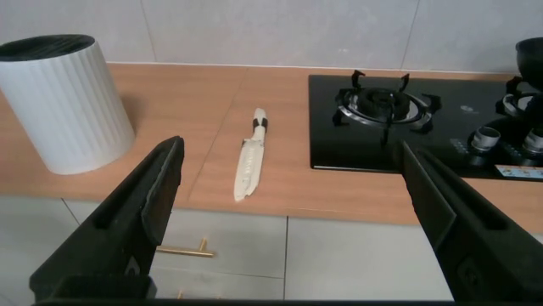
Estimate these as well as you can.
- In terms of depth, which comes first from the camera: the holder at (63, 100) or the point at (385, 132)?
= holder at (63, 100)
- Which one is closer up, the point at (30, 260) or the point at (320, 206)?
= point at (320, 206)
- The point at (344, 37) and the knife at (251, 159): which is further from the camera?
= point at (344, 37)
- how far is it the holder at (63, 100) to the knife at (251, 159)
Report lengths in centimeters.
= 29.6
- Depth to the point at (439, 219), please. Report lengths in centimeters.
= 8.9
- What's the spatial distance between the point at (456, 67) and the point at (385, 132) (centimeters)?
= 51.7
